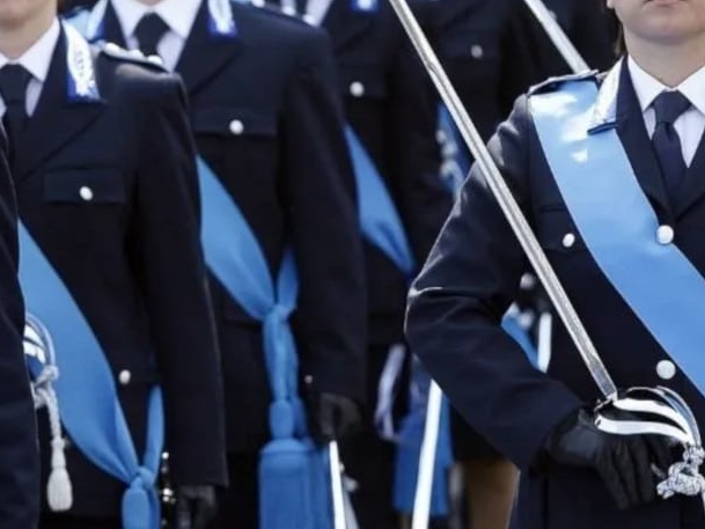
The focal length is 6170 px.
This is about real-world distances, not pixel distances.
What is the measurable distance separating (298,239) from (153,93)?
1618mm

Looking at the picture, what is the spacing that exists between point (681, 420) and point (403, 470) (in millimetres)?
5744

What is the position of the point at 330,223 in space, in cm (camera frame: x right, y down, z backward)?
(-5, -9, -1372)

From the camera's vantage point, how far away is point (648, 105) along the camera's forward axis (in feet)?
33.3

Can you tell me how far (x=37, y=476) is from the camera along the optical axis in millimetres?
10206

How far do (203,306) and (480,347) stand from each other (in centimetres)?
209

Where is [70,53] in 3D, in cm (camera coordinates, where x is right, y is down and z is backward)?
(-56, -42, -1221)

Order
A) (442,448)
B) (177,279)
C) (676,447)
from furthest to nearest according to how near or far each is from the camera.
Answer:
1. (442,448)
2. (177,279)
3. (676,447)

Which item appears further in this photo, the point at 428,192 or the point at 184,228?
the point at 428,192

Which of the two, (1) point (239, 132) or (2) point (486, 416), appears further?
(1) point (239, 132)

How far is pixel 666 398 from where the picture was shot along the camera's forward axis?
9.81m

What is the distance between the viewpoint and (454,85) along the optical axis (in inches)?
653

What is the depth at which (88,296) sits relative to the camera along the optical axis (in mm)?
11978

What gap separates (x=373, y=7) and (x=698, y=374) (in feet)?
20.2

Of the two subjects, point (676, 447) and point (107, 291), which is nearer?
point (676, 447)

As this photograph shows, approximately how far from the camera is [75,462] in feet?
39.2

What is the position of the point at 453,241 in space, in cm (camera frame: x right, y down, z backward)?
(17, -4, -1015)

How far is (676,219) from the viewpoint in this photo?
996 centimetres

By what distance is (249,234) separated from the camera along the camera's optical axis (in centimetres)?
1368

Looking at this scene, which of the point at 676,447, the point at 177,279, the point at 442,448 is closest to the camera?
the point at 676,447

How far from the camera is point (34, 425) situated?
33.5ft

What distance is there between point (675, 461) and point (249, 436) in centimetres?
397

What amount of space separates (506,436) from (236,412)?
3.91 m
